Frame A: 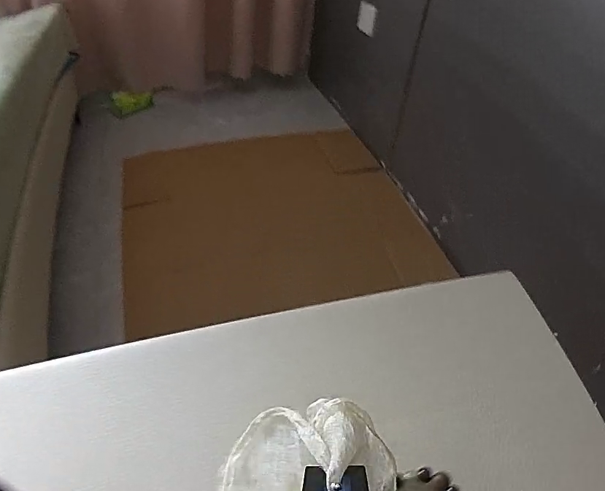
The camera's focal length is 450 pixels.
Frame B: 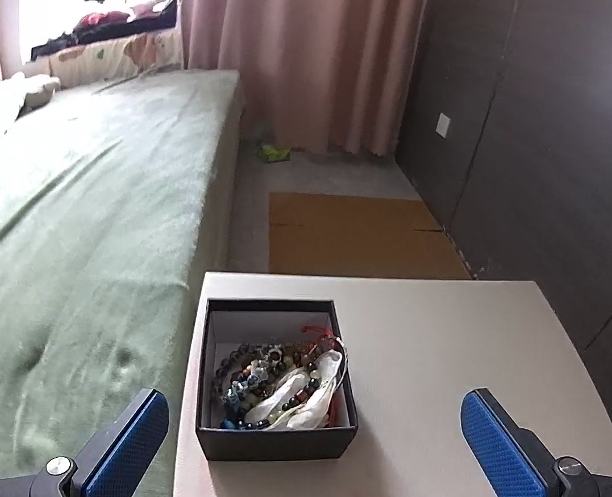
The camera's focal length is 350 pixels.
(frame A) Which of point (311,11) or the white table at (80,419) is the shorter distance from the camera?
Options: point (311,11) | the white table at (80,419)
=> the white table at (80,419)
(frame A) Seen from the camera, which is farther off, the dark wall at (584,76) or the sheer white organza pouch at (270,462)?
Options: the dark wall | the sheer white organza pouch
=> the dark wall
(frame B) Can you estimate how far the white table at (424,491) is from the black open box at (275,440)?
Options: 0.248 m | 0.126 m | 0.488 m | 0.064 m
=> 0.126 m
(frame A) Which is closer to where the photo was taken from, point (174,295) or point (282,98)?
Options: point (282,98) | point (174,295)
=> point (174,295)
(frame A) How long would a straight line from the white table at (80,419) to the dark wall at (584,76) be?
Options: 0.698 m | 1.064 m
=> 0.698 m
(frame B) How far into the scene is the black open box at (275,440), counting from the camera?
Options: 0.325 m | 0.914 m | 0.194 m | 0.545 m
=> 0.194 m
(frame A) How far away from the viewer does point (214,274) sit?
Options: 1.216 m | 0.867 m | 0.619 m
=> 0.867 m
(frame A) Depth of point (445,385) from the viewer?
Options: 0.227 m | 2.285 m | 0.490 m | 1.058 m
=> 0.227 m
